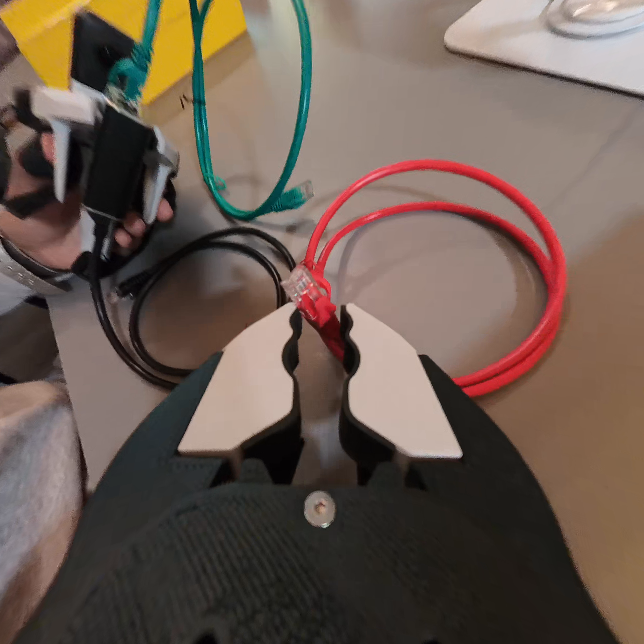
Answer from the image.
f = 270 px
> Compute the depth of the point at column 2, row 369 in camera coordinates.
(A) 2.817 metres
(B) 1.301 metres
B
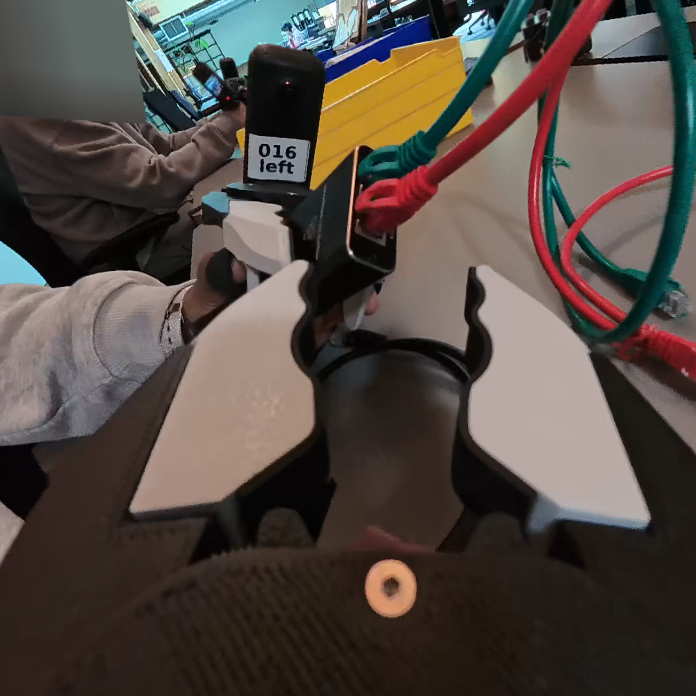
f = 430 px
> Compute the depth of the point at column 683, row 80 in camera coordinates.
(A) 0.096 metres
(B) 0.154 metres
A
